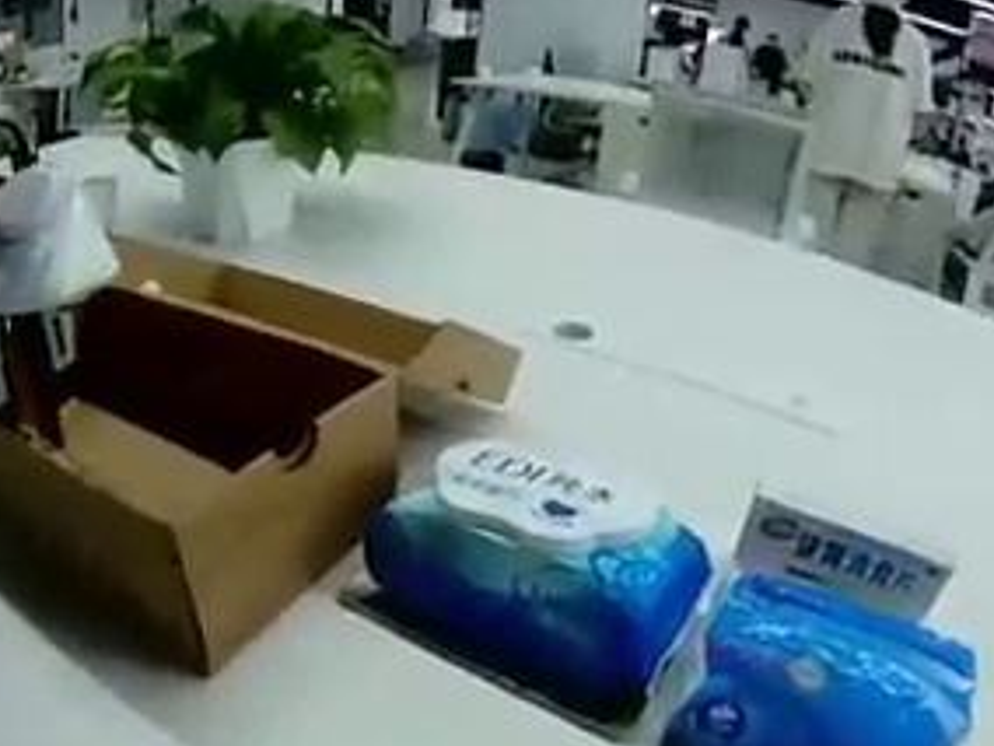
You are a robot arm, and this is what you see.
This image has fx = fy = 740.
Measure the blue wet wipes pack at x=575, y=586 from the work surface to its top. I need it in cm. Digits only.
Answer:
7.1
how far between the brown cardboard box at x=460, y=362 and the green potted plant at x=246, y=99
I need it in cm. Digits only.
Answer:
50.2
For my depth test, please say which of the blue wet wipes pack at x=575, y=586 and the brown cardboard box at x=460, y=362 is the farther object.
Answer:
brown cardboard box
